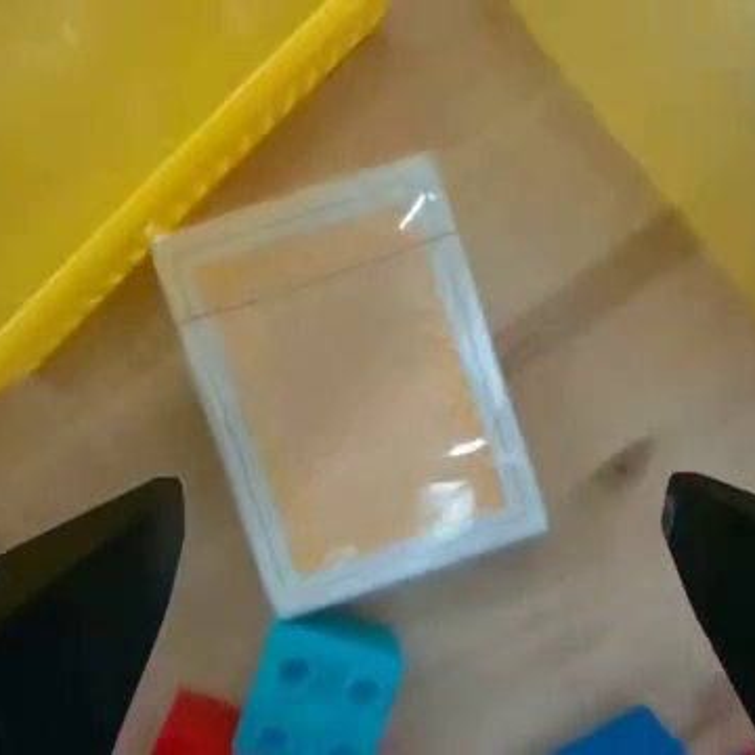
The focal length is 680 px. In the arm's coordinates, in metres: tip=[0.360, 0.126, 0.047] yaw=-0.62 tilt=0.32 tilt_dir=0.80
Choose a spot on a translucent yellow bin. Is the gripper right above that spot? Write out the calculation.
Translucent yellow bin: at (737, 191)
Where the gripper would land: (402, 466)
Gap right in the image ≈ 0.073 m
Gap up in the image ≈ 0.060 m
Image right, in the arm's axes = (cos(yaw), sin(yaw)) = (cos(-0.62), sin(-0.62)) = (0.814, -0.581)
Image up, in the arm's axes = (-sin(yaw), cos(yaw)) = (0.581, 0.814)
Move = gap right × image right + gap up × image up = 0.073 × (0.814, -0.581) + 0.060 × (0.581, 0.814) = (0.094, 0.006) m
Goal = tip + move = (0.360, 0.126) + (0.094, 0.006) = (0.454, 0.132) m
Length of the move = √(0.094² + 0.006²) = 0.094 m
Lined up (within 0.02 m)? 0.094 ≥ 0.02, so no
